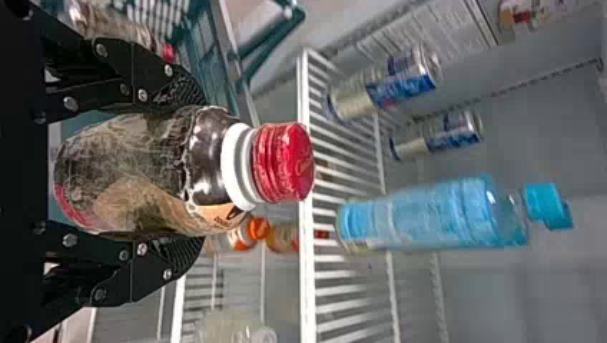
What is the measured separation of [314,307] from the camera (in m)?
0.30

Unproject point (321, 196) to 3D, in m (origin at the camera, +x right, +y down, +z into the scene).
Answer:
(0.015, 0.030, 0.357)

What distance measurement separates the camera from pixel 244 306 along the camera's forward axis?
23.31 inches

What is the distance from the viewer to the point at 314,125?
1.234 feet

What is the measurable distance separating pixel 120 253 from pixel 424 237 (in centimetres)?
25.5

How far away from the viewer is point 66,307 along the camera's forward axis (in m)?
0.10

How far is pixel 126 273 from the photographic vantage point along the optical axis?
11.7 cm

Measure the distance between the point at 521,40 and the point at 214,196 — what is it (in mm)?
463

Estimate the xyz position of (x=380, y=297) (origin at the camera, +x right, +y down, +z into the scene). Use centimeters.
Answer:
(9.5, 16.9, 40.9)

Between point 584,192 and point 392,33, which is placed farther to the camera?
point 584,192

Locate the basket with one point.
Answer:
(204, 55)

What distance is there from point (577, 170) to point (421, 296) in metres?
0.30

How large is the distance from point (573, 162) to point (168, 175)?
56.1 centimetres

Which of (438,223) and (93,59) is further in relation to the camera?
(438,223)

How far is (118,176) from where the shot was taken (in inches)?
5.27

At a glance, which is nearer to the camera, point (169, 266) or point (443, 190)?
point (169, 266)

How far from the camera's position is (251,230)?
463 mm

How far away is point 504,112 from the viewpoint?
1.735ft
